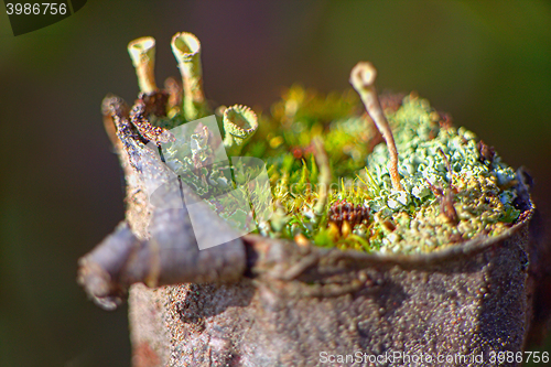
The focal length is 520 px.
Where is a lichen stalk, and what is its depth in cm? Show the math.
Position in the image: (376, 112)
Edge pixels: (359, 62), (402, 190)
Size in the image = sqrt((402 - 359)^2 + (190 - 62)^2) = 135 px
Physical size: about 1.8 cm
Distance from the camera = focal length * physical size / size in the image = 520 * 1.8 / 135 = 6.9 cm
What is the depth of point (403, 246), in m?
0.074
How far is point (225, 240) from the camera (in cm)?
6.5
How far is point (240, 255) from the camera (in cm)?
6.5
